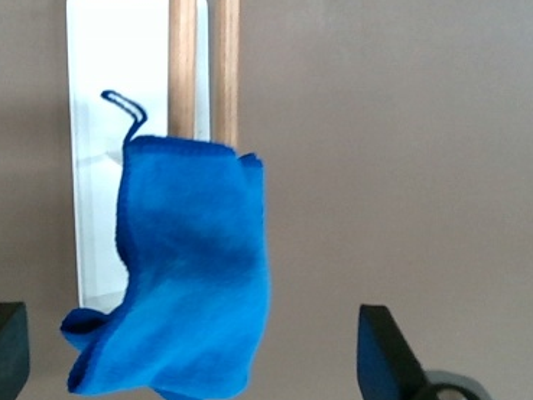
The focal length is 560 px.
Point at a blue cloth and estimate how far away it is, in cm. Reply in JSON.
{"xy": [184, 334], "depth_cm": 28.4}
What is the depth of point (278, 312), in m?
0.502
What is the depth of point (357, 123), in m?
0.522
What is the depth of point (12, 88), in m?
0.387
